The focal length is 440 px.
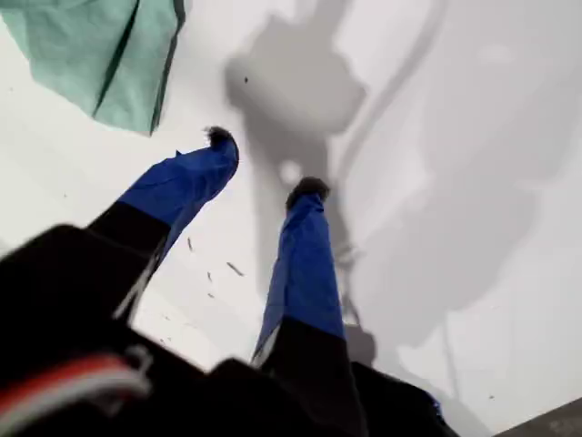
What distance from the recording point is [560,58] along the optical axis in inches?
9.23

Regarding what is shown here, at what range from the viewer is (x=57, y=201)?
0.370 metres

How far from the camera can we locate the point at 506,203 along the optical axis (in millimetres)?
279

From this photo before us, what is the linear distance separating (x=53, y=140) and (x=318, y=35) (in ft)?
0.730

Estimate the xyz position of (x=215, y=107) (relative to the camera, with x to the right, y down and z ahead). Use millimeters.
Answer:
(-49, -76, 307)

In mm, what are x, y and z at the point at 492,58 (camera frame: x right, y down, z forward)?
(112, -88, 246)

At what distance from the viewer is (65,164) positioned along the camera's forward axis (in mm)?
355

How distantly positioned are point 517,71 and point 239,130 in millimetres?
172

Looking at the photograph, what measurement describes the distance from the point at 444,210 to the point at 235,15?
181 mm

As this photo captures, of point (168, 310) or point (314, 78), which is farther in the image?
point (168, 310)

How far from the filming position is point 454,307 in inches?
12.47

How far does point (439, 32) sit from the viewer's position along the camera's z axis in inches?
9.66

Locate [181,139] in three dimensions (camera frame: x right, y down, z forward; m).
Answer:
(-0.077, -0.057, 0.322)

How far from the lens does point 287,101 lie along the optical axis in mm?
291

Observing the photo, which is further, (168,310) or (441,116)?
(168,310)

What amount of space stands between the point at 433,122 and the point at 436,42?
0.045 meters

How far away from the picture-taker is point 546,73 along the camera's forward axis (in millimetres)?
240

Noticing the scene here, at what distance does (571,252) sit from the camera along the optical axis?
28.1 centimetres

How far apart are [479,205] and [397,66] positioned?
101 millimetres

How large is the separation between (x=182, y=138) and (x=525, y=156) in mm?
224
